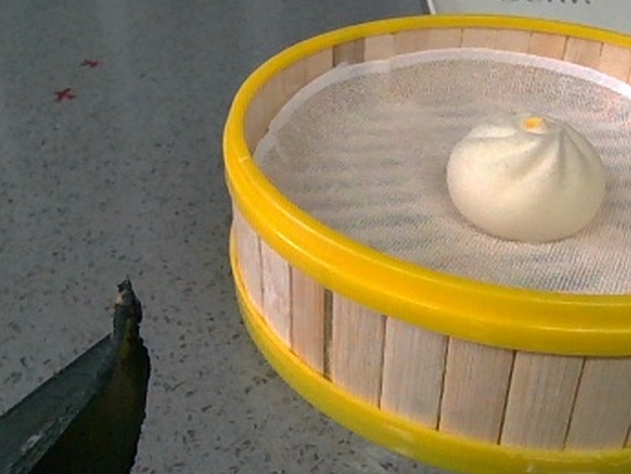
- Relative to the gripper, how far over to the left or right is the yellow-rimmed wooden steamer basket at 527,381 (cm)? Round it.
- Right: 3 cm
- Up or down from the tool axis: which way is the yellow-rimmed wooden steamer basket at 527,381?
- Down
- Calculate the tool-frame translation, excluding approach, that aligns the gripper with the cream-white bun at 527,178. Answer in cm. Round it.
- Right: 4 cm, then down: 5 cm
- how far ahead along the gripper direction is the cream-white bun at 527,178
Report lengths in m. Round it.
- 0.14 m
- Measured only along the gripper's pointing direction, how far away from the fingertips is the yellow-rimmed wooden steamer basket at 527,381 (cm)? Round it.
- 6 cm
